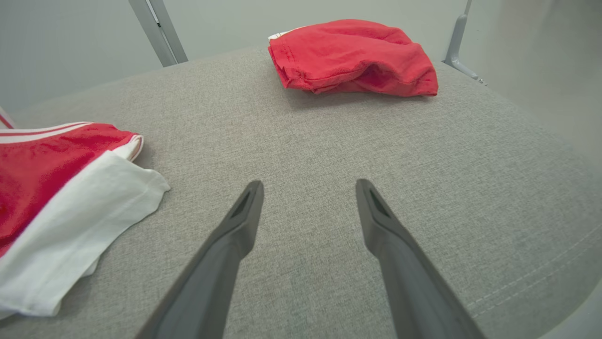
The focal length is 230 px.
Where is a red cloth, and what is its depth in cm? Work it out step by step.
Pixel: (344, 55)
Endpoints: (269, 54), (429, 60)
Apparent size = sqrt((429 - 269)^2 + (60 - 54)^2) = 160 px
Actual size ≈ 16.2 cm
Distance from the camera = focal length * actual size / apparent size = 230 * 16.2 / 160 = 23.3 cm
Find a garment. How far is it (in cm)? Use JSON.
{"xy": [78, 193], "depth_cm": 14.3}
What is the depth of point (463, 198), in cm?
16.5
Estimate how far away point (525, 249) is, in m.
0.14
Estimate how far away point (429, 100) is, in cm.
23.7
